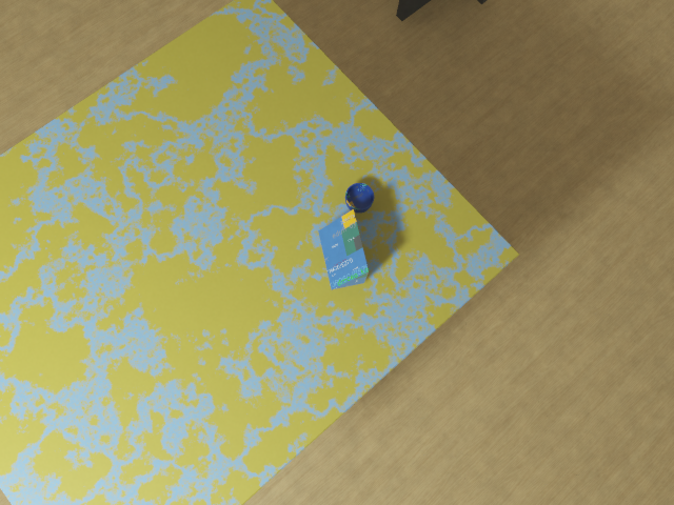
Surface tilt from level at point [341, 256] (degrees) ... 54
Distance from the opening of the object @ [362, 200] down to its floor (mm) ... 19
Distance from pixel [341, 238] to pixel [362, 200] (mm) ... 113
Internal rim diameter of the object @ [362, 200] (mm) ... 52
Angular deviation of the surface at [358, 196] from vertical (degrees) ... 90
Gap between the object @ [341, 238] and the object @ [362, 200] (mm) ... 26
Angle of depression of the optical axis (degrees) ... 74
